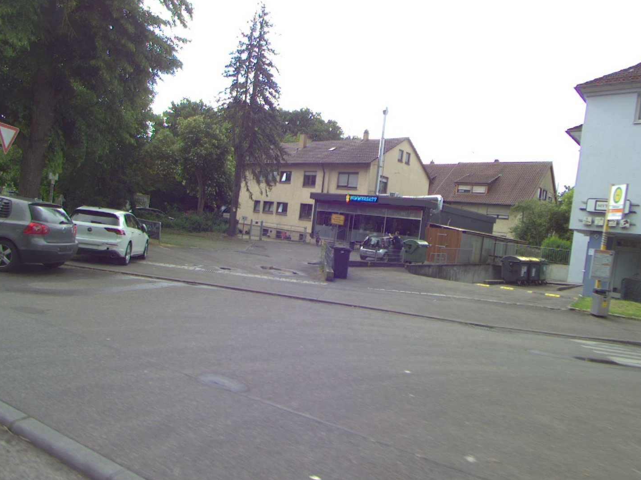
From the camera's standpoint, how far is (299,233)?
3864 cm

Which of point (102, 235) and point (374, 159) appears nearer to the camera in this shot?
point (102, 235)

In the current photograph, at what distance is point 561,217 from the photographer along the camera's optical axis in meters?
43.3

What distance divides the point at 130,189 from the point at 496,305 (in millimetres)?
25674

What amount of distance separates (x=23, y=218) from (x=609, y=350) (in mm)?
11933

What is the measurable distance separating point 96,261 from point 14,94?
812 cm

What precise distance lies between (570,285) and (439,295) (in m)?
16.5

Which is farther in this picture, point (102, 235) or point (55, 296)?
point (102, 235)

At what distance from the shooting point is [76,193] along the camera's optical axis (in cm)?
3451

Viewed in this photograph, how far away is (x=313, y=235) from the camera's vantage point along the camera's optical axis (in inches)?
1427

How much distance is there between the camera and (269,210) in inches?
1634

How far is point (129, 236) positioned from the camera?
11821 mm

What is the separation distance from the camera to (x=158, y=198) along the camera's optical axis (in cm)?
5373

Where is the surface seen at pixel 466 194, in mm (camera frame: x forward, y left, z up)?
(52295, -17101, 5154)

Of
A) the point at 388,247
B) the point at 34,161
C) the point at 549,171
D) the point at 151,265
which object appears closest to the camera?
the point at 151,265

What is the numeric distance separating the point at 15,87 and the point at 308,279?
41.7ft

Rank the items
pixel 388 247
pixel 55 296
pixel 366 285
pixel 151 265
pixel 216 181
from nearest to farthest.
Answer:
pixel 55 296
pixel 151 265
pixel 366 285
pixel 388 247
pixel 216 181

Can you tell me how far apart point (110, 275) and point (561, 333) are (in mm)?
10644

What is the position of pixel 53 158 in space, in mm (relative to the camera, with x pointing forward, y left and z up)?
(16847, 10276, 3034)

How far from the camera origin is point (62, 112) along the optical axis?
18305mm

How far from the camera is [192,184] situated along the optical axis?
34.4 m

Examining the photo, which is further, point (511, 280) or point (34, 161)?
point (511, 280)

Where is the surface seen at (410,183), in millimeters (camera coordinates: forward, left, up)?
(38634, -7860, 4722)
